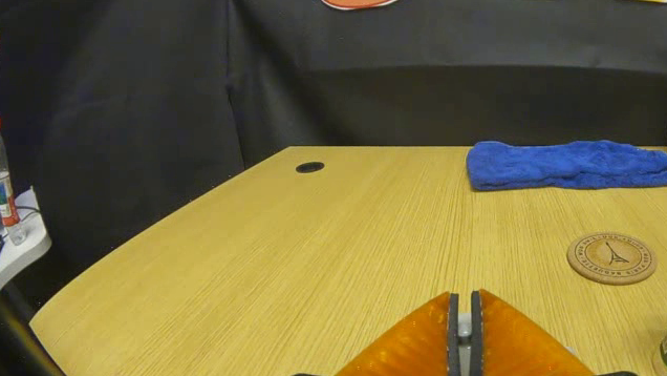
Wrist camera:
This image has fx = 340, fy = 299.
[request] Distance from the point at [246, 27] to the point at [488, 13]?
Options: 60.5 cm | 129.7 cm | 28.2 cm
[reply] 60.5 cm
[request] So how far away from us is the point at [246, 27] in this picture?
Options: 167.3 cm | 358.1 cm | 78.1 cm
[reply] 78.1 cm
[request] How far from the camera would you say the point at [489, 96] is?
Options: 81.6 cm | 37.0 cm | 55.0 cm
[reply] 55.0 cm
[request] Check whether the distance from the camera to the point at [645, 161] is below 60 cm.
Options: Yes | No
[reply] Yes
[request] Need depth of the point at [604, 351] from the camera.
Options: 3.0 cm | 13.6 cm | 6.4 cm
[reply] 13.6 cm
